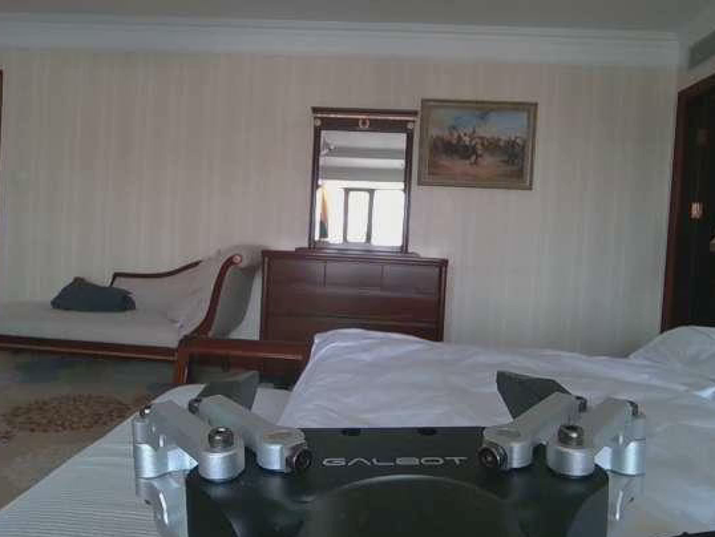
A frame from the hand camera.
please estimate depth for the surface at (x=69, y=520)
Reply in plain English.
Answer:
Seen from the camera, the surface at (x=69, y=520) lies at a depth of 87.3 centimeters.
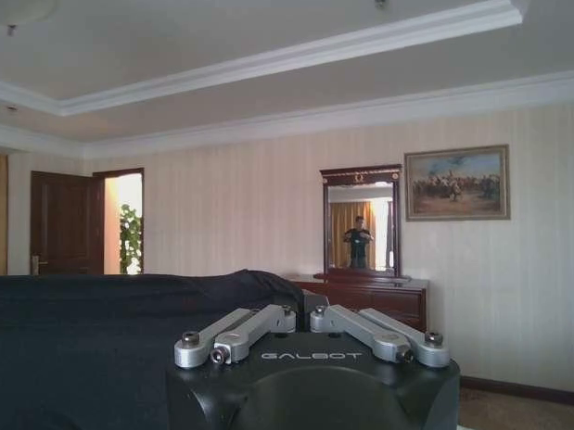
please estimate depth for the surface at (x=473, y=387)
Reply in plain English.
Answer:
Seen from the camera, the surface at (x=473, y=387) lies at a depth of 296.0 centimeters.
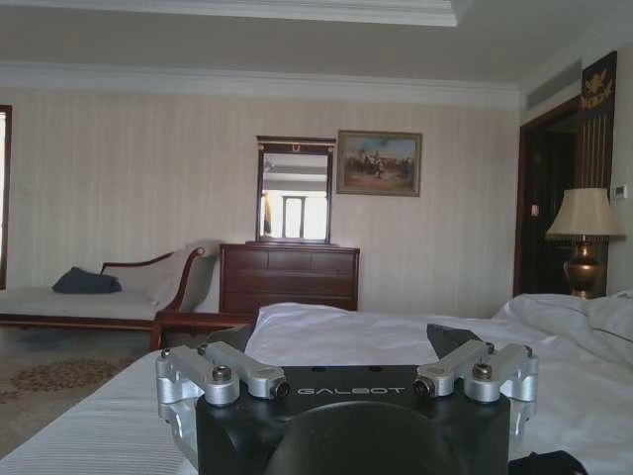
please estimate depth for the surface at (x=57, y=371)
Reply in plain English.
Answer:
Seen from the camera, the surface at (x=57, y=371) lies at a depth of 254.3 centimeters.
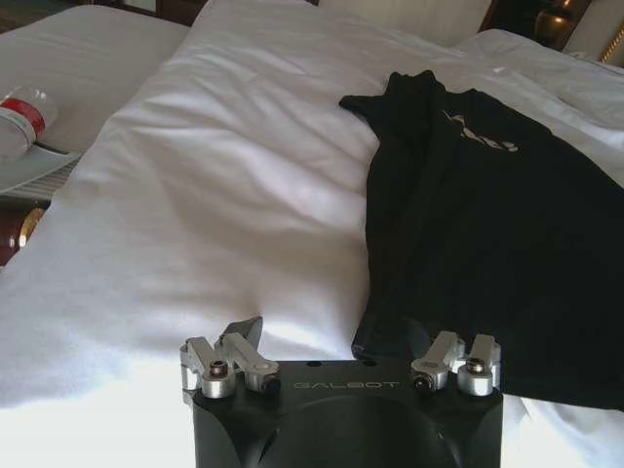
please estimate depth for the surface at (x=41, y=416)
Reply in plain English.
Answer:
Seen from the camera, the surface at (x=41, y=416) lies at a depth of 17.9 centimeters.
